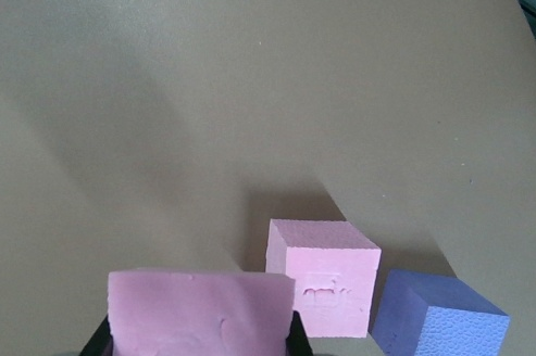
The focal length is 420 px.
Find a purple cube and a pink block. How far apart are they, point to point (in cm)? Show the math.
Purple cube: at (437, 329), depth ≈ 27.7 cm
Pink block: at (331, 258), depth ≈ 26.2 cm
Offset in the image plane ≈ 9.0 cm
Depth offset = 27.7 − 26.2 = 1.5 cm
Straight-line distance = √(offset in the image plane² + depth offset²) = √(9.0² + 1.5²) = 9.1 cm
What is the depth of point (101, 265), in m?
0.31
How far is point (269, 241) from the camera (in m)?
0.31
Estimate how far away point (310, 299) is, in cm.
26.6
